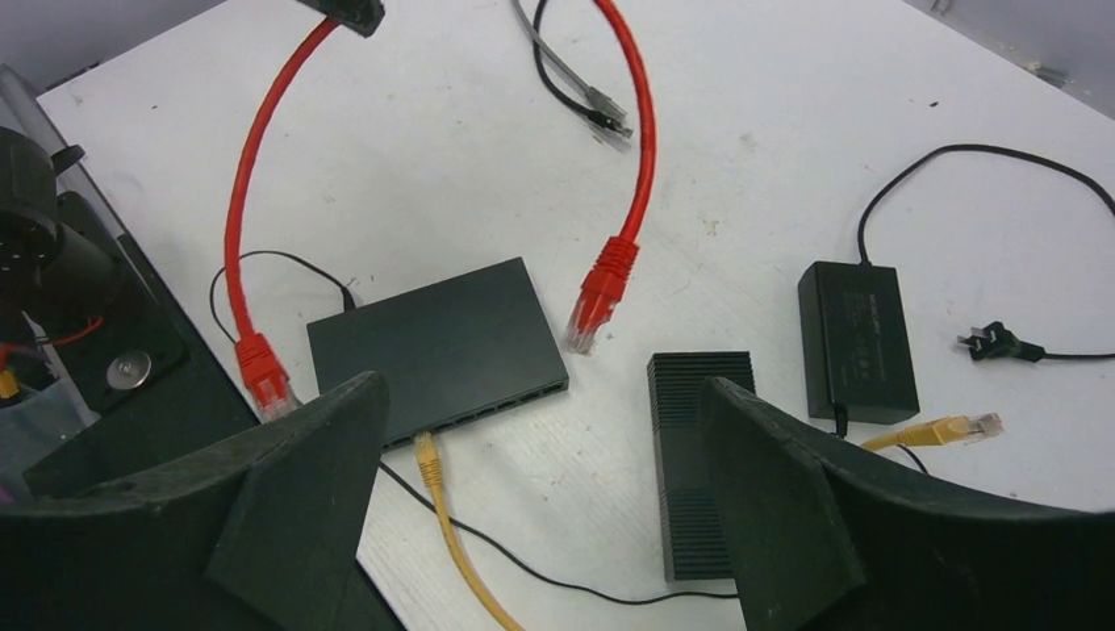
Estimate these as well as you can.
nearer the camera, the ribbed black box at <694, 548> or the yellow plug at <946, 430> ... The yellow plug
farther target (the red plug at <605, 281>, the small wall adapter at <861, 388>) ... The small wall adapter
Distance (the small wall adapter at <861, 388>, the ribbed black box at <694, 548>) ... 14.7cm
